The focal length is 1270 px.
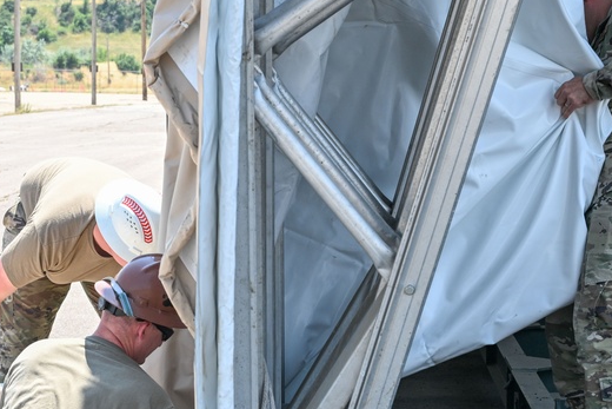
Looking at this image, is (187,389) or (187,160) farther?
(187,389)

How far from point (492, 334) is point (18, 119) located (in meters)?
33.8

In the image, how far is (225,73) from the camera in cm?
322

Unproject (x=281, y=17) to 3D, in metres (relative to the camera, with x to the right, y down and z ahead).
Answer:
(-0.06, -0.49, 3.35)

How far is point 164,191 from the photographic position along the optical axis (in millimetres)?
4093

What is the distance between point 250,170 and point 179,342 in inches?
61.6

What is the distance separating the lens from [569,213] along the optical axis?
4.22m

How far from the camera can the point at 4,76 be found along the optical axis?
6881cm

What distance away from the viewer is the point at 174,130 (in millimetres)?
3891

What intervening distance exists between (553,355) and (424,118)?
66.6 inches

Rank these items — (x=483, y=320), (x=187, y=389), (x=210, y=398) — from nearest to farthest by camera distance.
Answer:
(x=210, y=398), (x=483, y=320), (x=187, y=389)

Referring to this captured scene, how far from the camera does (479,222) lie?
13.2 ft

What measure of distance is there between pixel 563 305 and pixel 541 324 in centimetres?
241

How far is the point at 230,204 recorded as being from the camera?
3248 mm

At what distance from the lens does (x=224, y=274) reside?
10.7 feet

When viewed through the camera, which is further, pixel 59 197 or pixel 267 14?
pixel 59 197

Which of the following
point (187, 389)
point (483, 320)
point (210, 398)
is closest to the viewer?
point (210, 398)

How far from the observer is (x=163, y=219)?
4067 millimetres

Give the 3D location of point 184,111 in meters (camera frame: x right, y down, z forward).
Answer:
(-0.34, -0.26, 3.51)

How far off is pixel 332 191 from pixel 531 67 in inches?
42.0

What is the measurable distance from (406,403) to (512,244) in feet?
10.1

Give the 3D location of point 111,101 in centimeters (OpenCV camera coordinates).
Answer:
(-804, -423, 5242)

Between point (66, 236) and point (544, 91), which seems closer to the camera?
point (544, 91)
